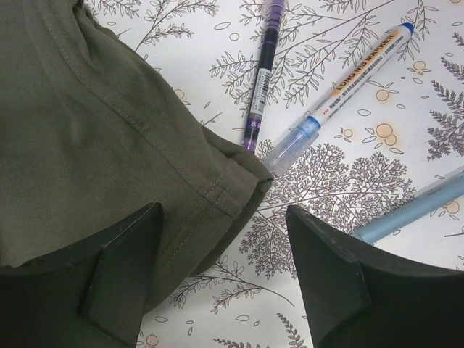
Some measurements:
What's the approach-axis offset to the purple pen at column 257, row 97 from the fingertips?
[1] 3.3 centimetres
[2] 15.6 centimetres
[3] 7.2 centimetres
3

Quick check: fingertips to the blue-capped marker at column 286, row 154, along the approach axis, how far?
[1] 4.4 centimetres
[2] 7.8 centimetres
1

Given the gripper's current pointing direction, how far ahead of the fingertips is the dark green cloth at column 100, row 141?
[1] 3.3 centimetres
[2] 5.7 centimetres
1

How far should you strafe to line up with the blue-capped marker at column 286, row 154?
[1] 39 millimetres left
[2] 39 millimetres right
2

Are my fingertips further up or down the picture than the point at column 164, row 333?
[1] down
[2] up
2

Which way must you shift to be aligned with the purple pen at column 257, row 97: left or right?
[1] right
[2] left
1

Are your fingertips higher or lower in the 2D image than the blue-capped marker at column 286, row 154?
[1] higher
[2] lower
2

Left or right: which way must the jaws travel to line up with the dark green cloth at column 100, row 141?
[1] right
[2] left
2

